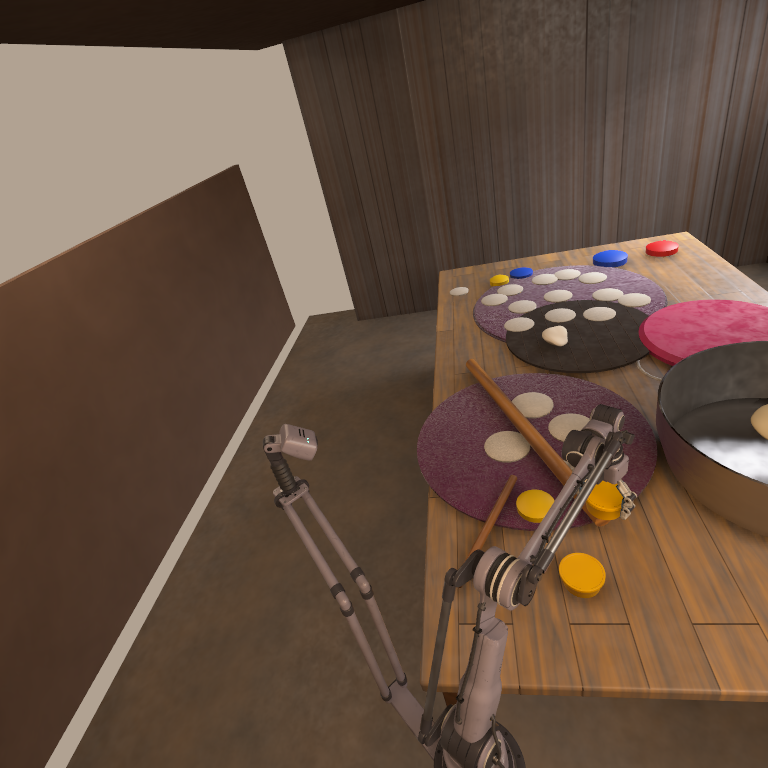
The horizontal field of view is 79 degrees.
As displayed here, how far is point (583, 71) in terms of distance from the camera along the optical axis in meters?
3.35

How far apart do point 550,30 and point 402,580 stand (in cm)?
369.4

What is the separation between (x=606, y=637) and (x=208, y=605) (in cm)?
192.2

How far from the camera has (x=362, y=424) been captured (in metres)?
3.29

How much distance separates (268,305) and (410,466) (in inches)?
90.96

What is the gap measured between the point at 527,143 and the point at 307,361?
2536 millimetres

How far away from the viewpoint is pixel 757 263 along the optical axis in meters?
3.97

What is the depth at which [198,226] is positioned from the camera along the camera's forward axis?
11.063 feet

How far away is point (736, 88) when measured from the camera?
3.31 m

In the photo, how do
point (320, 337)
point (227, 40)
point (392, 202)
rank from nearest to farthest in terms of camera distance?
point (227, 40) < point (392, 202) < point (320, 337)

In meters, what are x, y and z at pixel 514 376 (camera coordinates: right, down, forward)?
(0.578, -0.033, 2.071)

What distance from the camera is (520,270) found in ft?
9.62

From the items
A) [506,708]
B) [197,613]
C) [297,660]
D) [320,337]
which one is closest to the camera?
[506,708]

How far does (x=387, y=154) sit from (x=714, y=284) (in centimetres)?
257.5

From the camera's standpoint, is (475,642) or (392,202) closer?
(475,642)

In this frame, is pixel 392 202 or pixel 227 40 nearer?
pixel 227 40

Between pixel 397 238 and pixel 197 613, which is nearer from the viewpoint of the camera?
pixel 197 613

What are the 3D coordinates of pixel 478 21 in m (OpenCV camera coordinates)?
(0.659, -2.527, 3.261)

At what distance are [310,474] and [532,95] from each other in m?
3.18

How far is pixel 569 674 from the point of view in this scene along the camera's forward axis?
1093 mm

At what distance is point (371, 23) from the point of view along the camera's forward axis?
333.6 centimetres

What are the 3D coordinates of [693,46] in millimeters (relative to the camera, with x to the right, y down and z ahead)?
(2122, -2314, 3207)

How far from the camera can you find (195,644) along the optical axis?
2.18 metres
